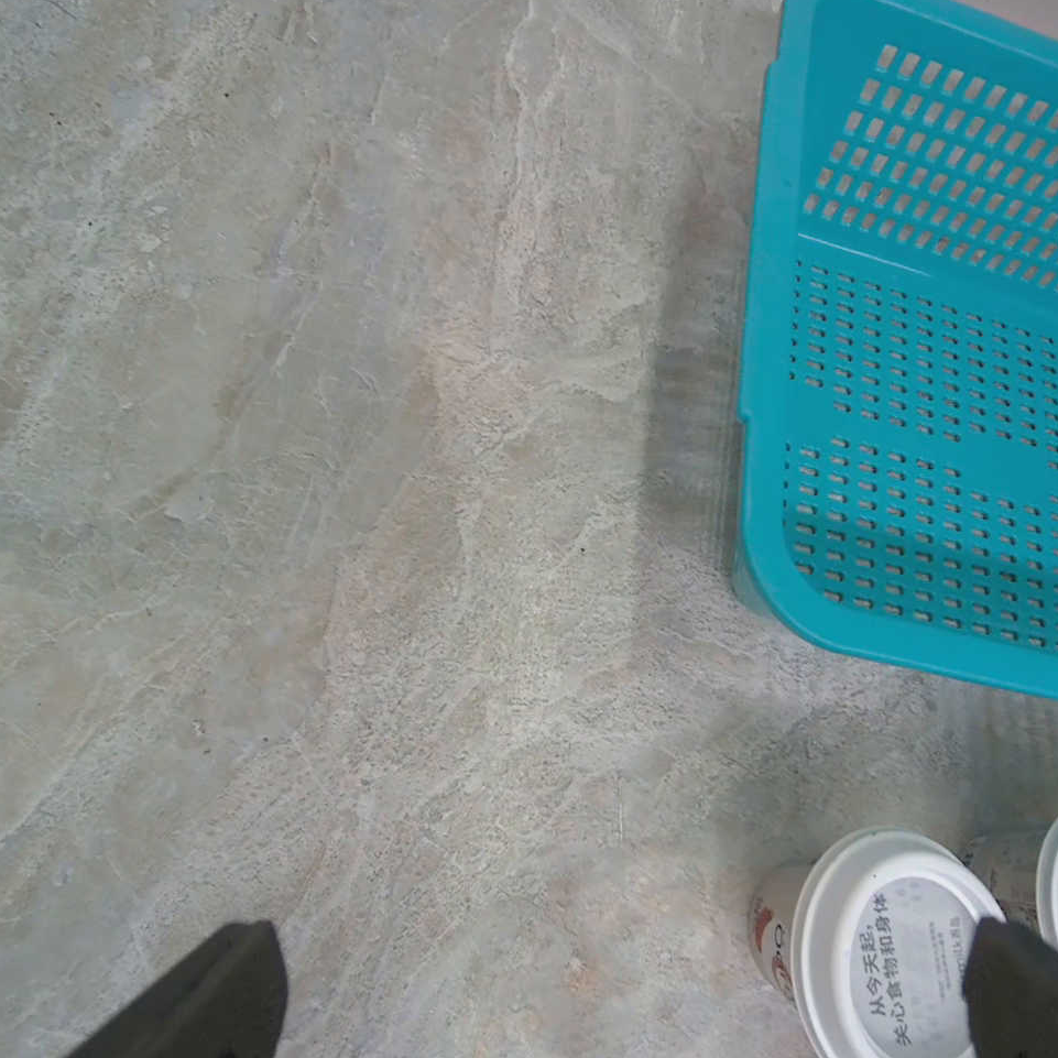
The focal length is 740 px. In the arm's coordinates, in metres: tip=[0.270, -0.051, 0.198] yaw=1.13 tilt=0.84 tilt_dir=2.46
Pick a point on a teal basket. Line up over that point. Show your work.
Teal basket: pixel (756, 382)
Where the gripper would land: (501, 856)
Gap right in the image ~ 0.062 m
Gap up in the image ~ 0.131 m
Image right, in the arm's axes = (cos(yaw), sin(yaw)) = (cos(1.13), sin(1.13)) = (0.427, 0.904)
Image up, in the arm's axes = (-sin(yaw), cos(yaw)) = (-0.904, 0.427)
Move = gap right * image right + gap up * image up = 0.062 * (0.427, 0.904) + 0.131 * (-0.904, 0.427) = (-0.092, 0.112) m
Target = tip + move = (0.270, -0.051) + (-0.092, 0.112) = (0.178, 0.061) m
Length of the move = sqrt((-0.092)**2 + 0.112**2) = 0.145 m
Lined up before the move (within 0.02 m)? 0.145 >= 0.02, so no
